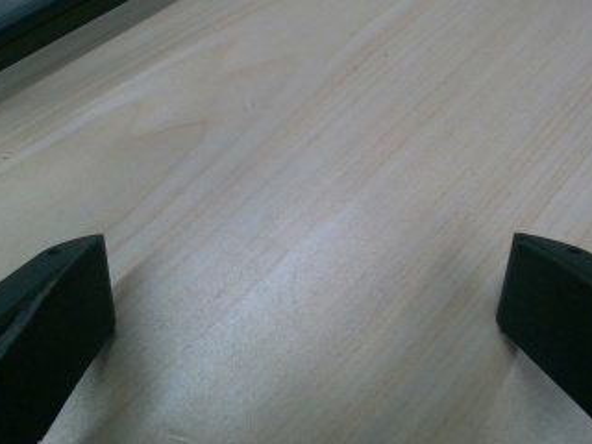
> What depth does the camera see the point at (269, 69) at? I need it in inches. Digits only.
6.1
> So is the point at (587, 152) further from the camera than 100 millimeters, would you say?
Yes.
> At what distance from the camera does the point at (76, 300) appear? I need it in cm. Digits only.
7.3
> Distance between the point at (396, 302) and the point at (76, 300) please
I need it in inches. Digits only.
3.1
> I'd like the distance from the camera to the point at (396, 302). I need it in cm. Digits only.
11.2
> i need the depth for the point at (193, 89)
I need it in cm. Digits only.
14.8
